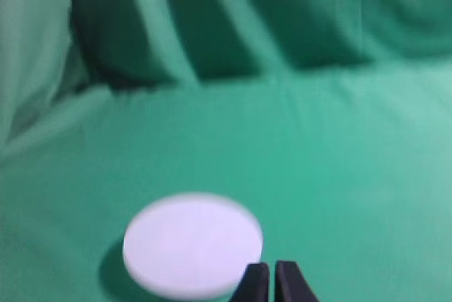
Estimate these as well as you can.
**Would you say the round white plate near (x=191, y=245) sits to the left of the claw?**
yes

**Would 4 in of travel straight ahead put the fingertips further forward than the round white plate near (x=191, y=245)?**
no

